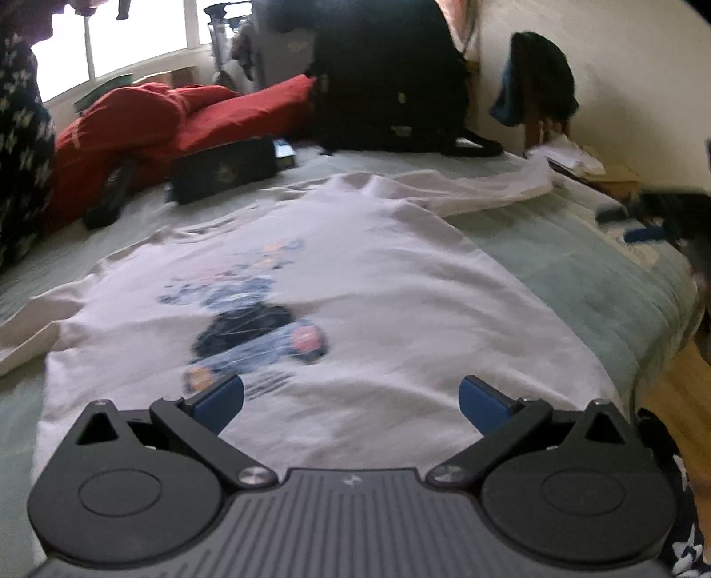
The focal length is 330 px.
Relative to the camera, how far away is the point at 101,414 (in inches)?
2.78

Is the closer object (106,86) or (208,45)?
(106,86)

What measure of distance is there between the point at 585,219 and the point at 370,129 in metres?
0.46

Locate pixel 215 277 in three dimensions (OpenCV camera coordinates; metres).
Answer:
(-0.128, -0.020, 0.293)

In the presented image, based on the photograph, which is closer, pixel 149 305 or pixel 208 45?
pixel 149 305

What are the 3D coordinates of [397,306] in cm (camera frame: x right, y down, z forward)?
(3.3, 0.5, 24.3)

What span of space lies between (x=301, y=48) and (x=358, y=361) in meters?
1.91

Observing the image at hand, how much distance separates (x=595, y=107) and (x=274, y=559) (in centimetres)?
170.1

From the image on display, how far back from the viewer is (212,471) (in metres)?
0.06

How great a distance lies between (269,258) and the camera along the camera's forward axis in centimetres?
30.8

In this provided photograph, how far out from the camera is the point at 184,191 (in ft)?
1.65

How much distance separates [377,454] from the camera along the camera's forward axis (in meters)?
0.16

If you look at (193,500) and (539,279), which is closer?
(193,500)

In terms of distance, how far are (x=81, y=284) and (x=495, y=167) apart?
0.67m

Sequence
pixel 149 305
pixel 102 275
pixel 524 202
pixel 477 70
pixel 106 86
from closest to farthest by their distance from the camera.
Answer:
pixel 149 305 → pixel 102 275 → pixel 524 202 → pixel 106 86 → pixel 477 70

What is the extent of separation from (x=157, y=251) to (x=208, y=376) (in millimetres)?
235

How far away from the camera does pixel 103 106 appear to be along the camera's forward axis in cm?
56.5

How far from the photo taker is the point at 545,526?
0.129 feet

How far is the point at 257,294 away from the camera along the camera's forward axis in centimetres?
26.6

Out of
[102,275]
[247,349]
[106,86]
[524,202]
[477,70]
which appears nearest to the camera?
[247,349]

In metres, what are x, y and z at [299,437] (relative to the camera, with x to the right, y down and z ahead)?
(-0.028, 0.074, 0.165)

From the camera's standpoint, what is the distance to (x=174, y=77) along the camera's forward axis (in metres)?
1.29

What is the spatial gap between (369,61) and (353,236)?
0.50m
